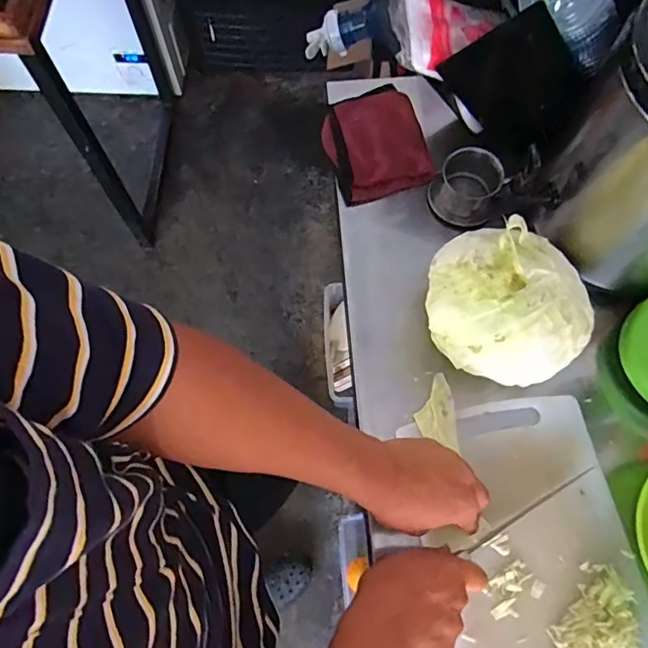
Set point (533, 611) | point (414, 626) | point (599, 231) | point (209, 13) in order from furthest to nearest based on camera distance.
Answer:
point (209, 13), point (599, 231), point (533, 611), point (414, 626)

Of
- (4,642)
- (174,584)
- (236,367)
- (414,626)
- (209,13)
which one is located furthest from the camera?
(209,13)

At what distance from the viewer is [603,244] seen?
59.6 centimetres

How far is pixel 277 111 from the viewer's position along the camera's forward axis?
5.708ft

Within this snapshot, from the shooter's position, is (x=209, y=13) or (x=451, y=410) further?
(x=209, y=13)

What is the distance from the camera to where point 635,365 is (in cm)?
58.4

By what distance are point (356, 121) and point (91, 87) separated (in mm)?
1287

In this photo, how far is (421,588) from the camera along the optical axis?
438mm

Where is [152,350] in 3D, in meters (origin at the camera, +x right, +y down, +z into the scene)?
(-0.101, 0.016, 0.309)

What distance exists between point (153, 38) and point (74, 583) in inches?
64.61

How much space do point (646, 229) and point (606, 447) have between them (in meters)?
0.371

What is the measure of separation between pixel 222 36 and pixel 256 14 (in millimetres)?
133

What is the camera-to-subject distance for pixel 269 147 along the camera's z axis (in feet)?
5.524

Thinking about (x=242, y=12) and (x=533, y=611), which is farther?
(x=242, y=12)

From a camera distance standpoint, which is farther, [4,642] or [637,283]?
[637,283]

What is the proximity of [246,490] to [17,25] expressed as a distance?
0.815 meters

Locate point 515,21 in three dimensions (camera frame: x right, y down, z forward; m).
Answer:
(0.194, -0.306, 0.533)

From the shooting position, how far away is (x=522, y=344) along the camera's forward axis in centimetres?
51.0

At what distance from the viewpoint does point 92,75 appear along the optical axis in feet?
5.248

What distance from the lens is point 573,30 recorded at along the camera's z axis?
1.827ft

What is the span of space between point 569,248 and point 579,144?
122mm

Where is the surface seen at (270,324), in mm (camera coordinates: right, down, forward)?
(-151, 1, 1495)

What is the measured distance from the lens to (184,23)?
1587 mm
